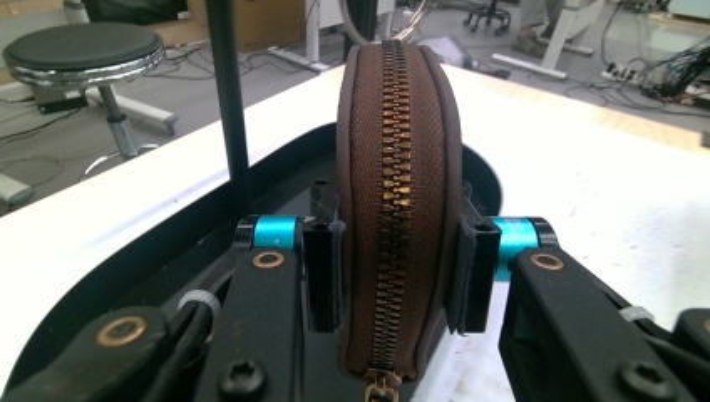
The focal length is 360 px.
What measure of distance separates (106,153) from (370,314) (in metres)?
1.659

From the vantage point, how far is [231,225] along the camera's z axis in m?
0.236

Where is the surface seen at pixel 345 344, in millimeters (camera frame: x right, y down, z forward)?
(-2, 37, 94)

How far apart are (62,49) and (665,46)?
3.645m

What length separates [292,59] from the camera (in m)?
2.212

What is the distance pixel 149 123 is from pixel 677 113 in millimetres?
2759

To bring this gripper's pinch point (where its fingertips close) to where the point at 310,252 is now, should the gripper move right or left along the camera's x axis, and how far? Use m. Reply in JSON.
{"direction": "left", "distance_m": 0.020}

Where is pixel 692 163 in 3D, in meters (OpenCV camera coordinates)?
(0.323, -0.036, 0.346)

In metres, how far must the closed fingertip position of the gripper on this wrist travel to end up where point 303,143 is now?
0.178

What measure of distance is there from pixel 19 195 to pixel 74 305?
4.457 ft

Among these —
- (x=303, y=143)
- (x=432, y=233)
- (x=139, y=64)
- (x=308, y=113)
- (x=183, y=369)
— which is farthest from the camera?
(x=139, y=64)

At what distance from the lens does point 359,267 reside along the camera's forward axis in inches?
3.38

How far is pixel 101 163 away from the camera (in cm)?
135.2

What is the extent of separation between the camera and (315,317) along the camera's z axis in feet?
0.279

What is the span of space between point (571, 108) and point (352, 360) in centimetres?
46.9

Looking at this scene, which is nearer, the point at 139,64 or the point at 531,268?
the point at 531,268

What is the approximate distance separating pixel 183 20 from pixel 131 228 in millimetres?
2479

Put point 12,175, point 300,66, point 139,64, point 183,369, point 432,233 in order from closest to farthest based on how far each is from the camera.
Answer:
point 183,369, point 432,233, point 139,64, point 12,175, point 300,66

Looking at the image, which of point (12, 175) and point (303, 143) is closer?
point (303, 143)

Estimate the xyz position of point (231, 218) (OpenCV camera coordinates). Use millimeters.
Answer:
(-81, 11, 238)

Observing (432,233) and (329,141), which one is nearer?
(432,233)

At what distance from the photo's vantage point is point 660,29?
115.50 inches

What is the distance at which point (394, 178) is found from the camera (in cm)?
8.1

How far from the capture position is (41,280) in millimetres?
202

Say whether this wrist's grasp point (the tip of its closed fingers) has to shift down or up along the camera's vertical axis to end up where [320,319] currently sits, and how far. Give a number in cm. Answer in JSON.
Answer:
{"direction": "down", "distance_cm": 2.0}

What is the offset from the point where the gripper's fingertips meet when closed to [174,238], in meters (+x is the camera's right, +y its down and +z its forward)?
(-0.112, 0.014, 0.093)

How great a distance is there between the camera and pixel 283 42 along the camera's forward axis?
234.1 centimetres
